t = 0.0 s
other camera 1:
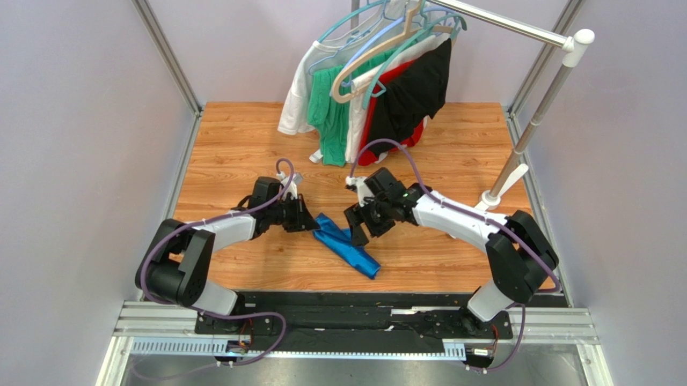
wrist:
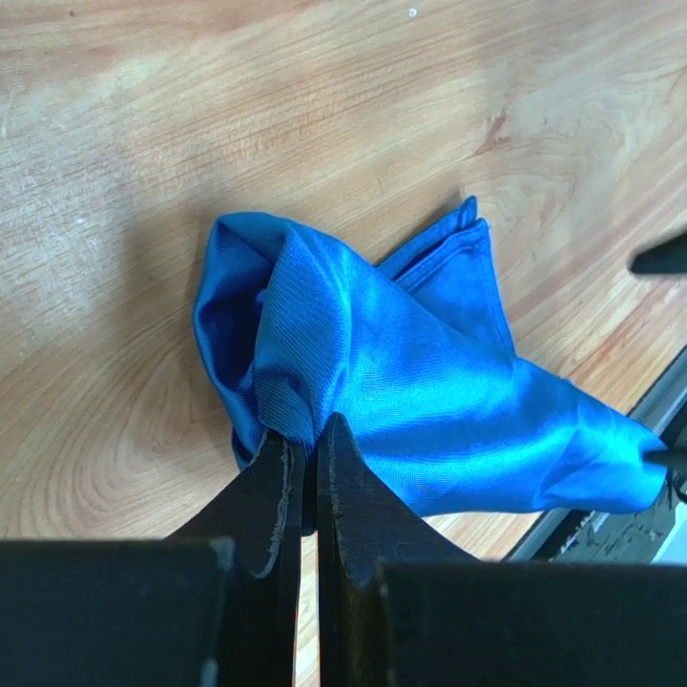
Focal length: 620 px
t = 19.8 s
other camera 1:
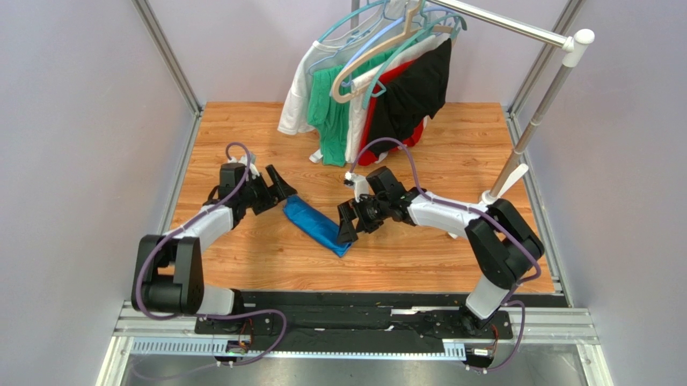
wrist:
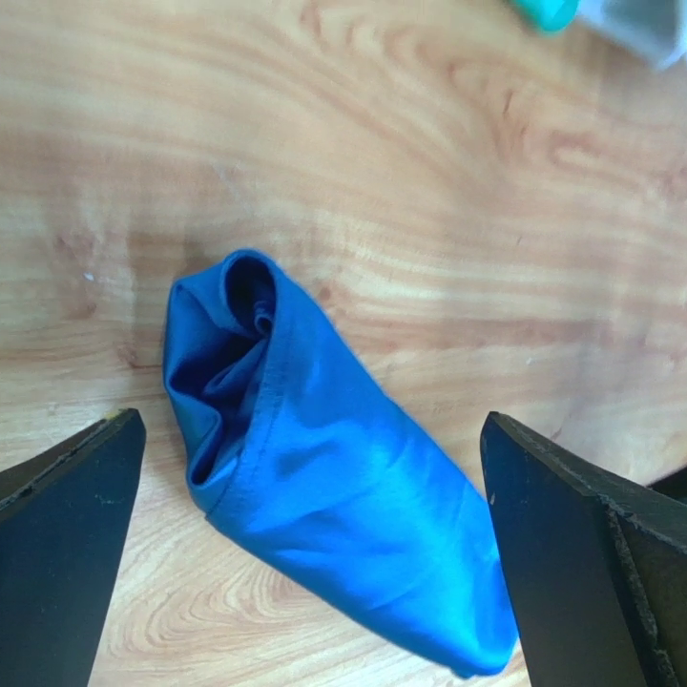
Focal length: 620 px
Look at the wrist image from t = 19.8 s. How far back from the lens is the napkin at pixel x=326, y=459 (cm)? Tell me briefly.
It's about 18.8 centimeters away.
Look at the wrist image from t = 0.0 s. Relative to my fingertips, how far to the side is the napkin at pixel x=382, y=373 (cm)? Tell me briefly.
That's 1.9 centimeters right.
